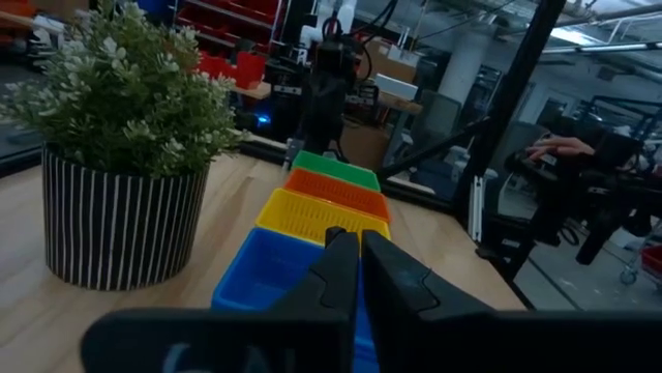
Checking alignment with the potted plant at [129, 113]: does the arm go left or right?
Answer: Left.
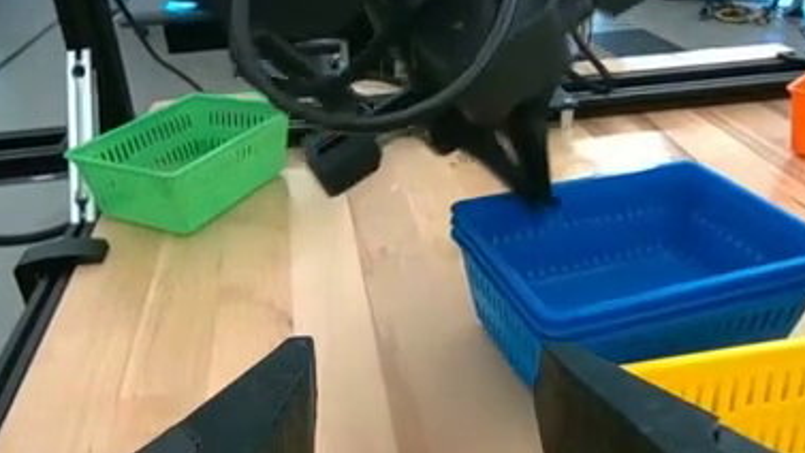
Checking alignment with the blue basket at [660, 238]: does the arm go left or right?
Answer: Right.
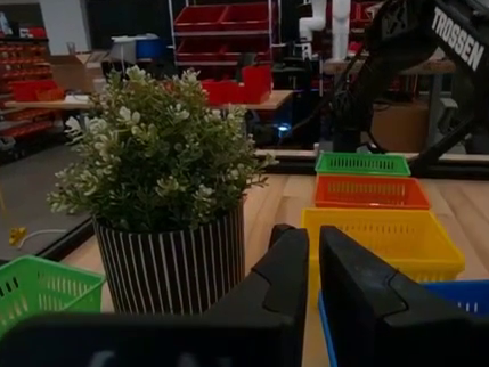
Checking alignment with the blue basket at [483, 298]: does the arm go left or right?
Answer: Right.
